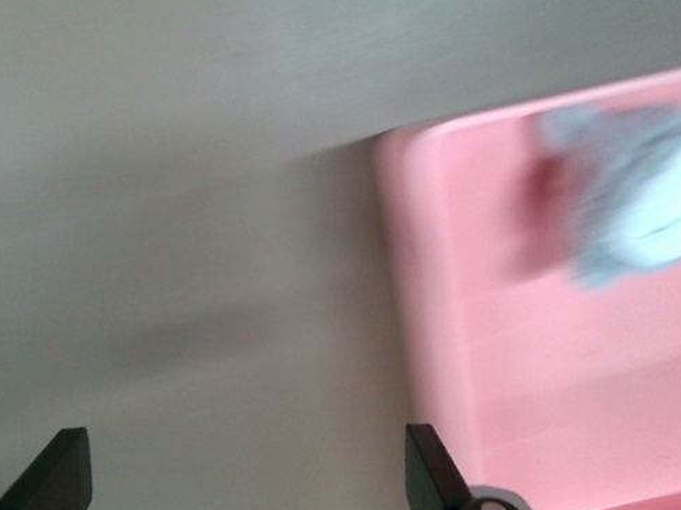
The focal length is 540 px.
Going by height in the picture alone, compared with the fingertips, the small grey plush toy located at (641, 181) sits higher.
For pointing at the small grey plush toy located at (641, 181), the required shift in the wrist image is up.
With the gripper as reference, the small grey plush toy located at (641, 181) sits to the right.
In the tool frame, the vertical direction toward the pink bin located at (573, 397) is down.
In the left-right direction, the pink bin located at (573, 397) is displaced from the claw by 209 mm right.
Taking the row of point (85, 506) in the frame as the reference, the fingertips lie above it.
